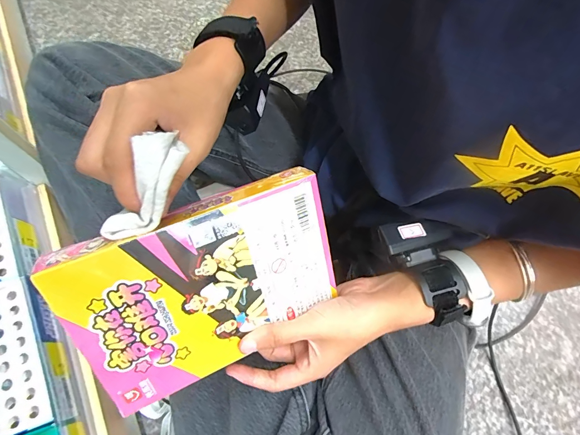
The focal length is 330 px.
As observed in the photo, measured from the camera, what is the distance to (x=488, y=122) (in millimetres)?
194

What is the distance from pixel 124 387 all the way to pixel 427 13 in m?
0.31

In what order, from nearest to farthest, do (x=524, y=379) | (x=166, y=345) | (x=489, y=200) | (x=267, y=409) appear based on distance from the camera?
(x=166, y=345)
(x=489, y=200)
(x=267, y=409)
(x=524, y=379)

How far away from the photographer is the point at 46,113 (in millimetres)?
378

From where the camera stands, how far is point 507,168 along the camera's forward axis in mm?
208

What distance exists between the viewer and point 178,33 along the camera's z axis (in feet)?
2.49

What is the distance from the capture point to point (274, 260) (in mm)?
256

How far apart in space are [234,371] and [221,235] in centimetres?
13.3

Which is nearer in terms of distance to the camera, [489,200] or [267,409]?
[489,200]

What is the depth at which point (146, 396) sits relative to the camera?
0.25 meters

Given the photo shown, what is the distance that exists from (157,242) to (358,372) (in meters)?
0.23

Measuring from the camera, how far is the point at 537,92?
0.17 meters

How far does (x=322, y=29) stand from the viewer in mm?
315

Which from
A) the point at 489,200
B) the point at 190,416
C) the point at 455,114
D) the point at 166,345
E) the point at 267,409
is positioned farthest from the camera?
the point at 190,416

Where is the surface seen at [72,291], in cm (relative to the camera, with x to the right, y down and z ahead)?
(-13.2, 4.5, 20.1)

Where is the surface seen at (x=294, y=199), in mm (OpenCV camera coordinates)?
(4, -14, 248)

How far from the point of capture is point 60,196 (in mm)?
434

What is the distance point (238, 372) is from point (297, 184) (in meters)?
0.17

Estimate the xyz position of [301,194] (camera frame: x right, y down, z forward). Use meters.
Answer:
(0.009, -0.017, 0.249)

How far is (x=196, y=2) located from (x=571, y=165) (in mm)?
866

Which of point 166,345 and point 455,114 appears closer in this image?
point 455,114

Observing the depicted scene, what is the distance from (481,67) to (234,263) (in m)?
0.20

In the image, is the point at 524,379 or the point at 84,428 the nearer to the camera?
the point at 84,428
